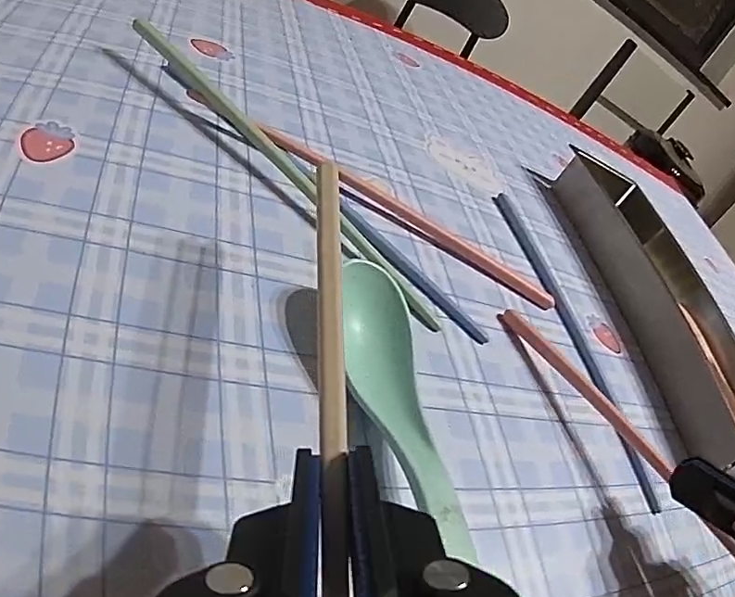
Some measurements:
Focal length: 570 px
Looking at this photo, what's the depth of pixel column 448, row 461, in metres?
0.20 metres
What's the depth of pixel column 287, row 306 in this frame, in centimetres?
22 centimetres
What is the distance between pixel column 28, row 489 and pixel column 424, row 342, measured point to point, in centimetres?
17 centimetres
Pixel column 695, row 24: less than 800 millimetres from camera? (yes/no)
No
